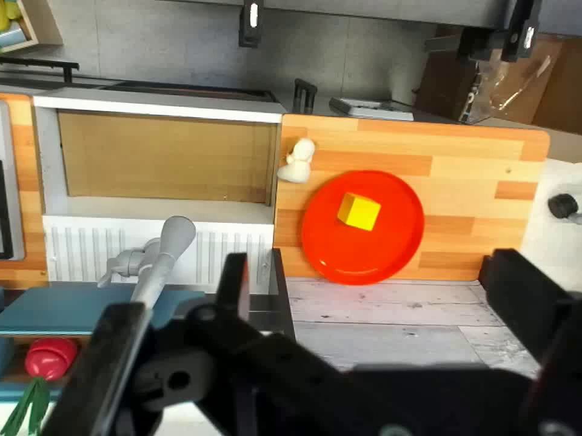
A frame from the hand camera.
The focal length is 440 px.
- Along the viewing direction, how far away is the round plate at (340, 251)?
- Around 69.7 centimeters
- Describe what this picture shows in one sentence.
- A gripper's view looks down on a toy-like kitchen with a wooden countertop, a white sink with a grey faucet, and a red plate holding a yellow block.
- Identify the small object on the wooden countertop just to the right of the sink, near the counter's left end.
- It is a small white figurine with a rounded shape.
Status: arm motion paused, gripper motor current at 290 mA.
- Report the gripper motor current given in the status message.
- 290 mA
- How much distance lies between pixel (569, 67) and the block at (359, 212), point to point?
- Around 88.4 centimeters
